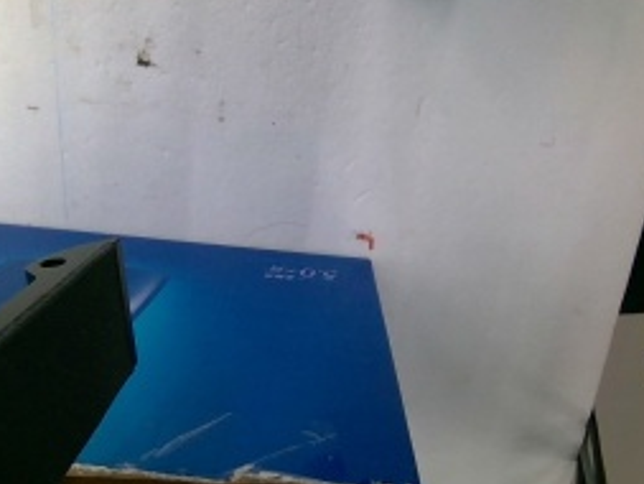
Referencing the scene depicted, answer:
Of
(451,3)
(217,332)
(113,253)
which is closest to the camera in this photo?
(113,253)

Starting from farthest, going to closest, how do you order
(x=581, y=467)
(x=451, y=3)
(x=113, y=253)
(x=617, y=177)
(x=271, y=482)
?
(x=581, y=467) → (x=617, y=177) → (x=451, y=3) → (x=271, y=482) → (x=113, y=253)

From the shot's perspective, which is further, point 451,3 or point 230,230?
point 230,230

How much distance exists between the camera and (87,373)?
85 mm

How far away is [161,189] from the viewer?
276mm

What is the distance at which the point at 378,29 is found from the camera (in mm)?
253

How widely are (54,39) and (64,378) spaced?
0.735 feet

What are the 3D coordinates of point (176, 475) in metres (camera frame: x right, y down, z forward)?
(-0.034, 0.054, 0.129)

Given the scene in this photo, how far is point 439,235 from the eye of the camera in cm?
28.3

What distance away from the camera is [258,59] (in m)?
0.257

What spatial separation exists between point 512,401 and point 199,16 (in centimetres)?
26.3

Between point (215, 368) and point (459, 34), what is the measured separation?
185 mm

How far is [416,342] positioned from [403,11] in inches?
6.66

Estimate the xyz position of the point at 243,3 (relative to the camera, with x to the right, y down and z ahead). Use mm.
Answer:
(-35, -107, 250)

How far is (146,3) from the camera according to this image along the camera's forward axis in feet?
0.819

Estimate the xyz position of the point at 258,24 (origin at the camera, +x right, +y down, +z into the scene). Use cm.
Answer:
(-2.9, -9.9, 25.2)

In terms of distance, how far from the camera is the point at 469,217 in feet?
0.921

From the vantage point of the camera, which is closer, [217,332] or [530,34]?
[217,332]

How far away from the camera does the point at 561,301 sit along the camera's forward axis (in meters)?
0.296

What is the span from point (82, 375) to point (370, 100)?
208mm

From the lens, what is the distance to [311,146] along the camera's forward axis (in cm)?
26.9

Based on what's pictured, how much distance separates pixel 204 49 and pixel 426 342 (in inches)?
7.38

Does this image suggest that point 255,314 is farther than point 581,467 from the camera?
No
